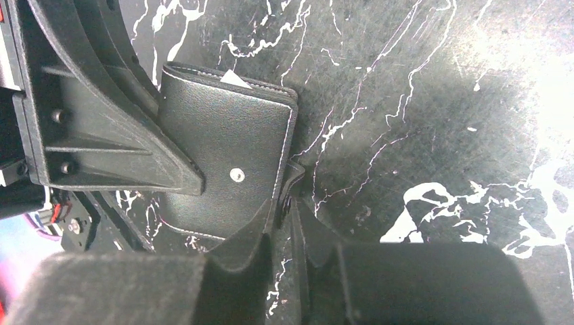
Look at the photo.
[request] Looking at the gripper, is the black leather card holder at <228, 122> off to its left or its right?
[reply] Looks like left.
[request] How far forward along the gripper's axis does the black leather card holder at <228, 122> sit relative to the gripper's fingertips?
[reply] Close to 3.2 cm.
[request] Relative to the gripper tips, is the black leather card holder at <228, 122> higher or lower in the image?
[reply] In the image, the black leather card holder at <228, 122> appears higher than the gripper tips.
